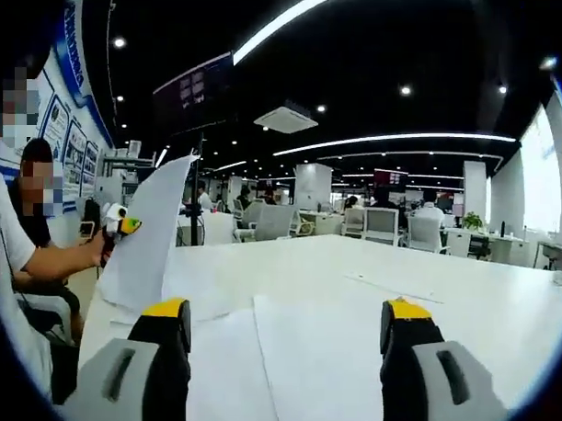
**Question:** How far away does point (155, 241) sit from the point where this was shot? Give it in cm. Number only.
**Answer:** 26

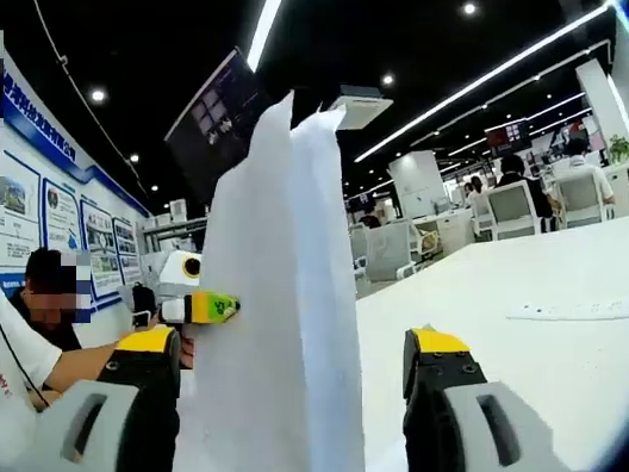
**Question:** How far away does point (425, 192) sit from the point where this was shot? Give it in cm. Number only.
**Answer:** 535

